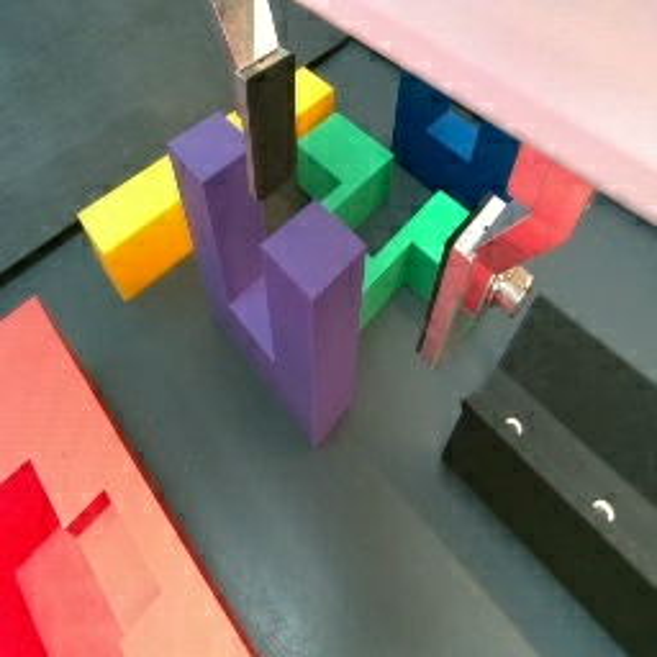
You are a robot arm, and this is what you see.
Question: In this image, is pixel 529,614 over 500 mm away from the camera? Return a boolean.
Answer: False

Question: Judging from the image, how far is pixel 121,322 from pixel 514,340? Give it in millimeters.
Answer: 248

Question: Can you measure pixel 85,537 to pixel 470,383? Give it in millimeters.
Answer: 209

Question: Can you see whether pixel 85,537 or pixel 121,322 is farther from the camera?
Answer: pixel 121,322

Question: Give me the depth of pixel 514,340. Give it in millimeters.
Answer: 236

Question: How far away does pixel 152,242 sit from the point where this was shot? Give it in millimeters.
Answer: 264

